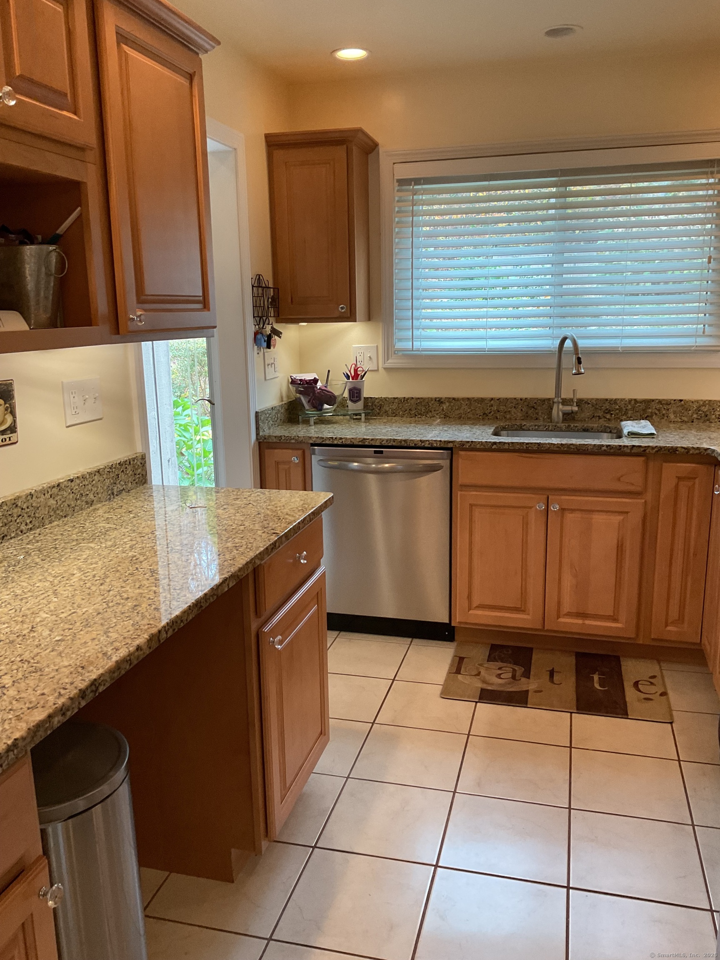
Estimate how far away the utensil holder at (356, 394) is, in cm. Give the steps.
Endpoints: (355, 380), (355, 412)
Real size ≈ 15.0 cm
Apparent size = 412 - 380 = 32 px
Focal length ≈ 800 px
Depth = focal length * real size / apparent size = 800 * 15.0 / 32 = 375.0 cm
